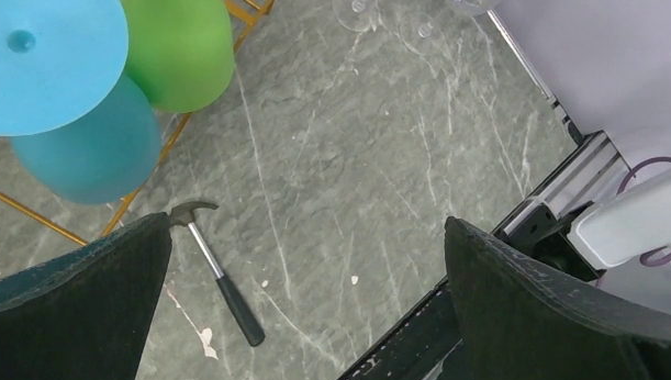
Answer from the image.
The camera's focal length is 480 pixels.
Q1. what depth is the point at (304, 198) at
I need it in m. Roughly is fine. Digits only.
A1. 0.56

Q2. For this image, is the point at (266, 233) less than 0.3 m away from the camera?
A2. no

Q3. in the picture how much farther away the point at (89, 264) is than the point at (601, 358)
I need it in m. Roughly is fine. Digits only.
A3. 0.03

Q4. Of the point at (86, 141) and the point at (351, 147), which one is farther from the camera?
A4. point at (351, 147)

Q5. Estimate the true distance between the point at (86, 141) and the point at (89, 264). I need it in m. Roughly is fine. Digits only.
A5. 0.16

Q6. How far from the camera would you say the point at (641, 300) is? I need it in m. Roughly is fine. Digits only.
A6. 0.73

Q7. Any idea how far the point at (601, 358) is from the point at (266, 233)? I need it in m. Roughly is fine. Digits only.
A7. 0.48

